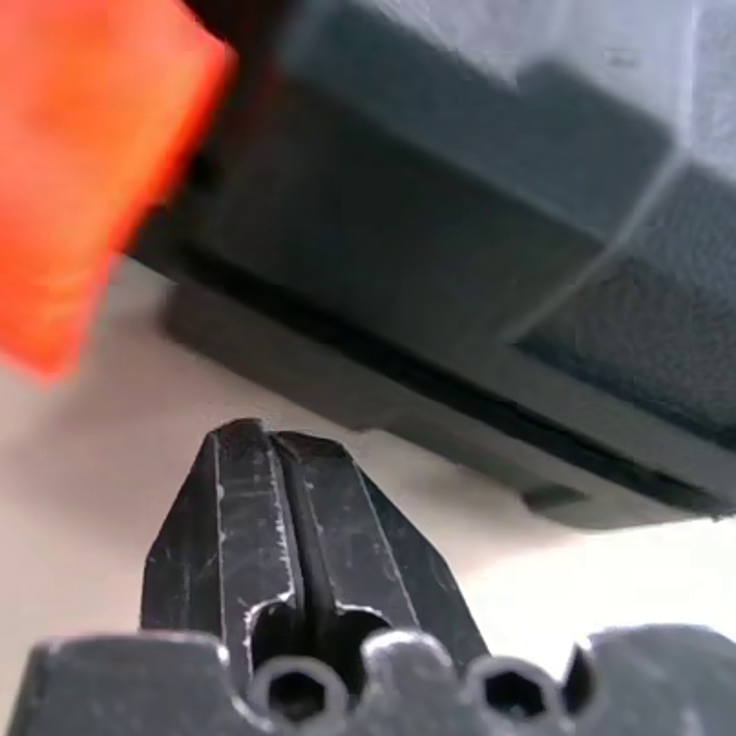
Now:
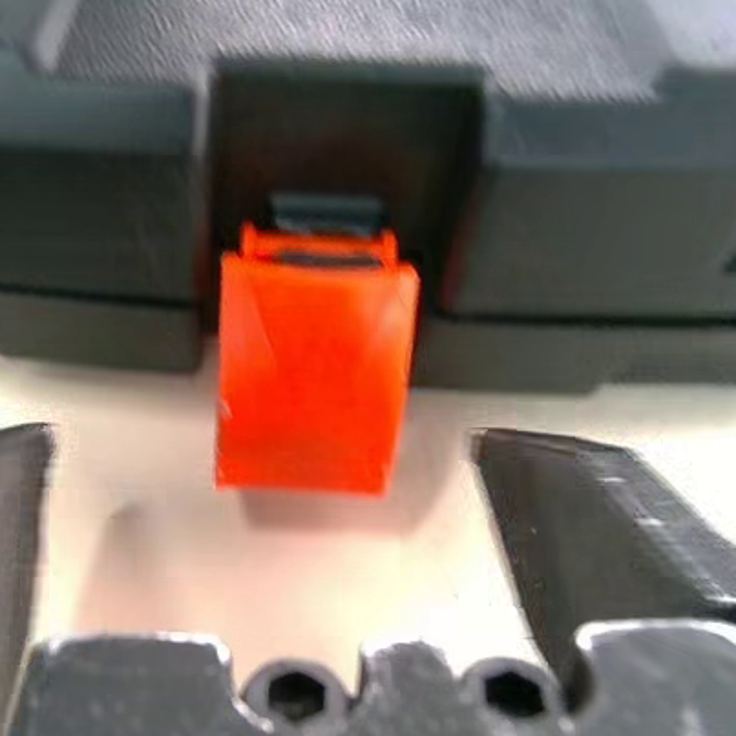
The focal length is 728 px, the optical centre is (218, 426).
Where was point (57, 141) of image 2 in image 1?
out of view
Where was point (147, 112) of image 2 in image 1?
out of view
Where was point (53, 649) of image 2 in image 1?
on the gripper
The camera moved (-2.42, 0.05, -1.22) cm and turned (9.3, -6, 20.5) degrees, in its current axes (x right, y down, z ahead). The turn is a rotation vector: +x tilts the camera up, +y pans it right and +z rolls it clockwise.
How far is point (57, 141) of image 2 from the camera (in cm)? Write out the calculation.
Same point in image 1: out of view, so can't triangulate
Estimated depth: about 8.7 cm
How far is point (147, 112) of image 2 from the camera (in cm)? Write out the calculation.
Same point in image 1: out of view, so can't triangulate
Estimated depth: about 8.5 cm
